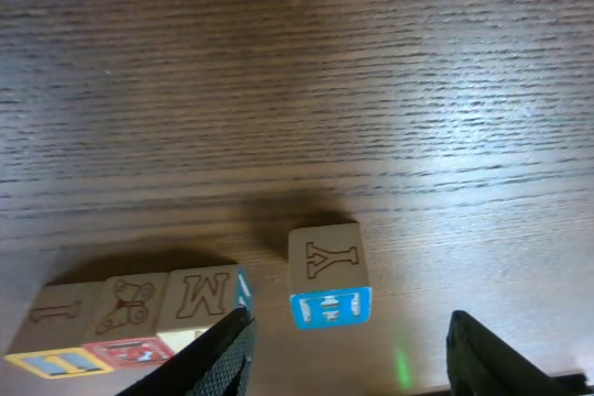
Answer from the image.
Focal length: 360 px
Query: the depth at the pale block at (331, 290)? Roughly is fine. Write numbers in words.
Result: twelve centimetres
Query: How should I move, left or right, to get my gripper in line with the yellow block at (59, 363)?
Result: left
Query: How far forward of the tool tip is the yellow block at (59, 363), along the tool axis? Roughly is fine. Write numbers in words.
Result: three centimetres
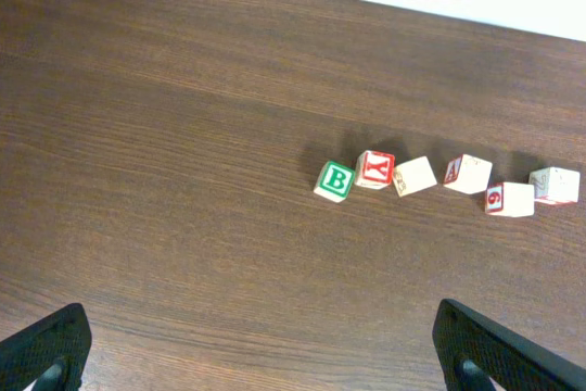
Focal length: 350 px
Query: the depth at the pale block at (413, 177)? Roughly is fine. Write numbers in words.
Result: thirty-five centimetres
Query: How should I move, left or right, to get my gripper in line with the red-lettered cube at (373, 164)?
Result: right
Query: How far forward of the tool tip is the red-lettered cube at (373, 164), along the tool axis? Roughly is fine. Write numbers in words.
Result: twenty-six centimetres
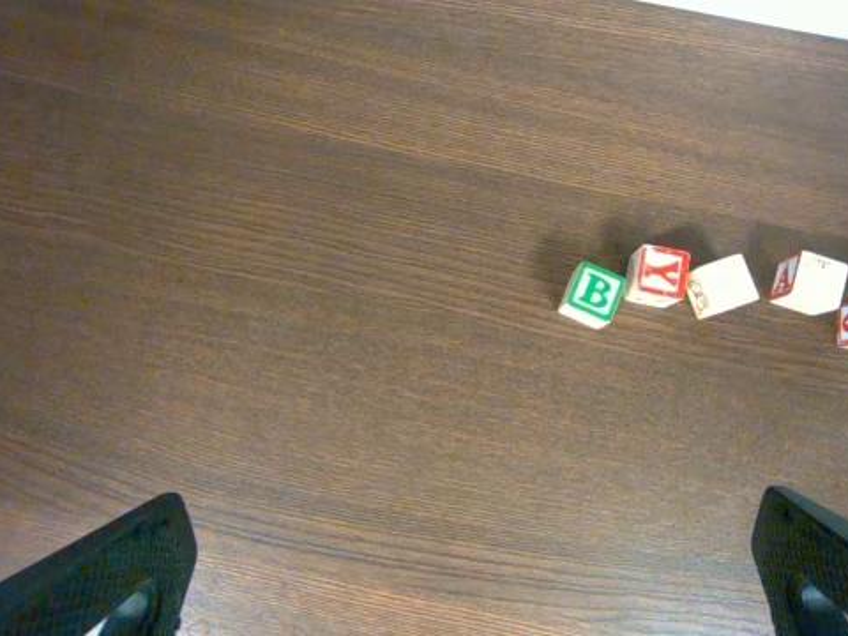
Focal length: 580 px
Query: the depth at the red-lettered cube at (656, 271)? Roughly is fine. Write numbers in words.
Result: thirty-five centimetres
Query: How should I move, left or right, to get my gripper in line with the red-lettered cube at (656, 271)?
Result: right
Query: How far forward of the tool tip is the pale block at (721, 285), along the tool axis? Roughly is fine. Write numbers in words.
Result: twenty-five centimetres
